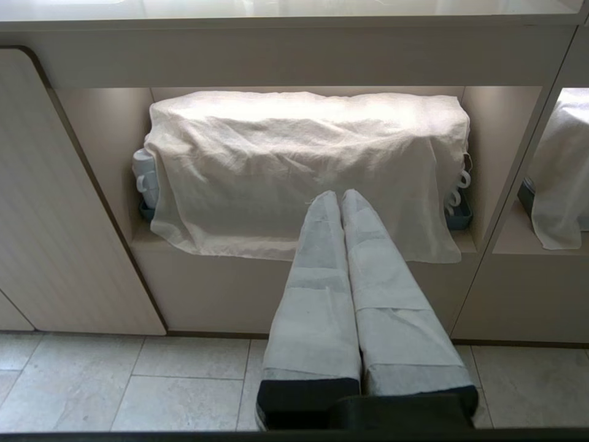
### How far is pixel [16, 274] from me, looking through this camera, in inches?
Depth: 40.9 inches.

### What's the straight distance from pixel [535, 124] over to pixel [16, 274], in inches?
Best guess: 48.2 inches.

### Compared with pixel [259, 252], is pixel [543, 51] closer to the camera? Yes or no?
yes

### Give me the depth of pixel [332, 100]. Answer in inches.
About 38.5 inches from the camera.

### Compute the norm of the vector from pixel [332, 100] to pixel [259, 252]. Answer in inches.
Close to 16.1 inches.

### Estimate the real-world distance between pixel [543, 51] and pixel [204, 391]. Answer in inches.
I'd say 42.8 inches.

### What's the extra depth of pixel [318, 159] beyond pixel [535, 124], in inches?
8.3 inches, approximately.

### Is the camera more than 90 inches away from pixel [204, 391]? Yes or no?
no

